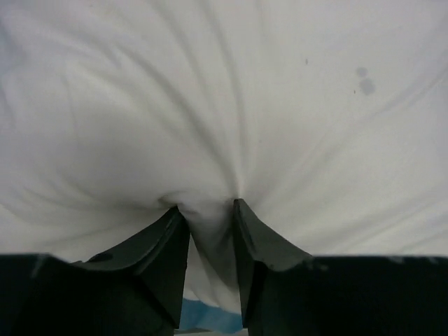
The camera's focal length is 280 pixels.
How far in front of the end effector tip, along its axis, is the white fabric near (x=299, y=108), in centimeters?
3.8 cm more.
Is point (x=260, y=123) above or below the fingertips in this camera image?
In the camera image, point (x=260, y=123) is above the fingertips.
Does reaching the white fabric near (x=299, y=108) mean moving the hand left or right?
Right!
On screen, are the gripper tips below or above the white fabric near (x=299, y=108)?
The gripper tips appear below the white fabric near (x=299, y=108) in the picture.
